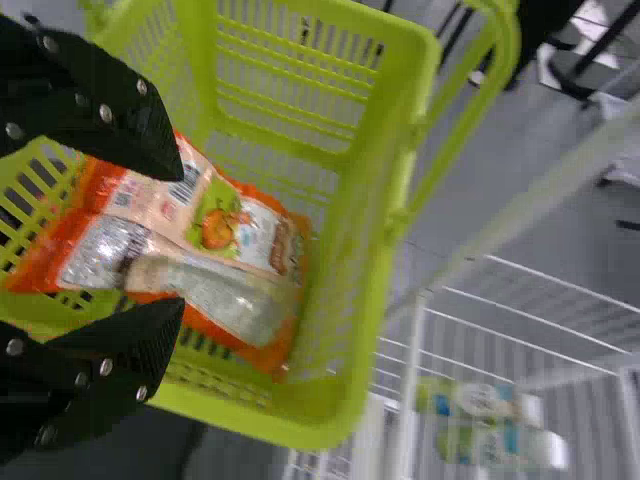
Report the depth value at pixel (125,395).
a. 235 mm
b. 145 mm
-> b
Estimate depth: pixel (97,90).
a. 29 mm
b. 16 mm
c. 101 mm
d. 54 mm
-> c
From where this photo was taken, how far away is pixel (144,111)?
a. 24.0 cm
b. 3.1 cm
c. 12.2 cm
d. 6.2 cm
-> c
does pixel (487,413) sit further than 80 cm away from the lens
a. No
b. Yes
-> a
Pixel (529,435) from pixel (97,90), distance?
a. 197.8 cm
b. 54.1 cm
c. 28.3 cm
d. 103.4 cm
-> b
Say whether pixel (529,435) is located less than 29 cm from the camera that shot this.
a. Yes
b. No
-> b
